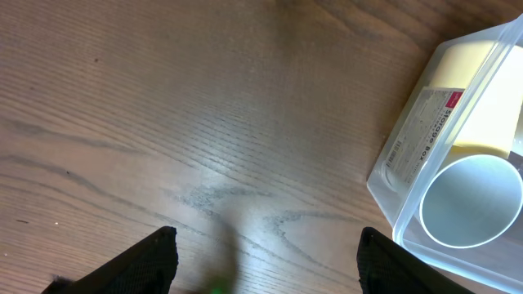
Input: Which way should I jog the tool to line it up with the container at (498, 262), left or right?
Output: right
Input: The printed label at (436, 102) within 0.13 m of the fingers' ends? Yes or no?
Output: no
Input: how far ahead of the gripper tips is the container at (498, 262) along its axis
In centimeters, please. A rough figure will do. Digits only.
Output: 15
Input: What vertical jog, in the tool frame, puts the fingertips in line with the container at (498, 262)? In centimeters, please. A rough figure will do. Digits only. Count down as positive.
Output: 19
